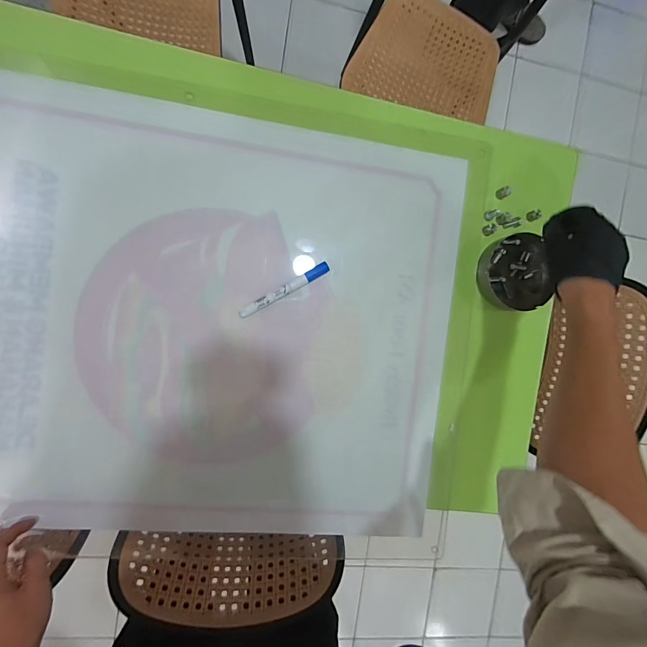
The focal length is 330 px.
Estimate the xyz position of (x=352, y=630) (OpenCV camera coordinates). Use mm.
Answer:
(106, 1173, 1287)

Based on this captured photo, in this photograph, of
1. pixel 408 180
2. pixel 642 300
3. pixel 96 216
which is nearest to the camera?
pixel 96 216

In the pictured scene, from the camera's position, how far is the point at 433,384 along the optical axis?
52.3cm

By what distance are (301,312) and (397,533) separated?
1.213ft

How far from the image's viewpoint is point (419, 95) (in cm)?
85.0

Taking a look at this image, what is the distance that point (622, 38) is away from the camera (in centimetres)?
136.0

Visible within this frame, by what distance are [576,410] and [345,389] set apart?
10.80 inches

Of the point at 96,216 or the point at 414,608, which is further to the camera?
the point at 414,608

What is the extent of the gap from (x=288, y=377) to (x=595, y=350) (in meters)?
0.362

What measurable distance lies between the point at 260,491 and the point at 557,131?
1.763m

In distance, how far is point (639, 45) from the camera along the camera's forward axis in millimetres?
1376

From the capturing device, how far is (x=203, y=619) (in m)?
0.494

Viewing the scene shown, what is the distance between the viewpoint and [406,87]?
841 millimetres

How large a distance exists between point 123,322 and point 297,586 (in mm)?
493

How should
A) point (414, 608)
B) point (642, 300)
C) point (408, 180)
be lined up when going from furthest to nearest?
point (414, 608) → point (642, 300) → point (408, 180)

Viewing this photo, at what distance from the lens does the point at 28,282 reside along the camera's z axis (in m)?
0.421

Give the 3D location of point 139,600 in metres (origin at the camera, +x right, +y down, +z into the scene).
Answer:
(-0.269, 0.402, 0.480)

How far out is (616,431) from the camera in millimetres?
331

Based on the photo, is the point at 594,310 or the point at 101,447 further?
the point at 101,447

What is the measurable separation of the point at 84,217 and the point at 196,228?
140 mm

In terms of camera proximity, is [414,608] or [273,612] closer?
[273,612]

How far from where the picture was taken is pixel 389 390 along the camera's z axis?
510 mm

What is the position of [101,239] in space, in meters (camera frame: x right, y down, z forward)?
(-0.294, -0.111, 0.432)
